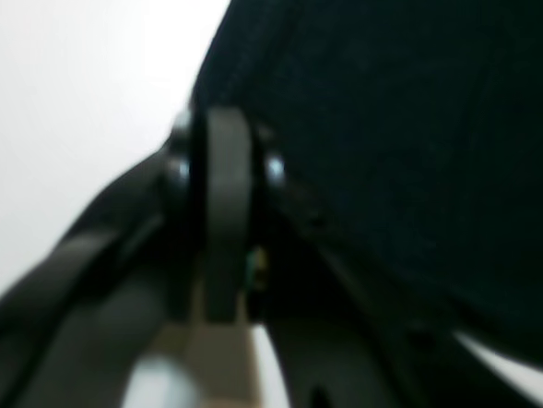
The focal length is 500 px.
Along the viewing direction, how far away is point (166, 39)? Round it.
13 cm.
Could you figure out which of point (51, 314) and point (107, 38) is farther away?
Point (107, 38).
How far from the camera would you say point (13, 224) is? Round it.
11 cm.
Not the pixel distance, the real one: how far is point (124, 100) from point (166, 39)? Round it.
2 cm.
Would you say point (124, 100) or point (409, 340) is farther from the camera?
Point (124, 100).
Report the depth value at point (100, 134). Round it.
12 cm.
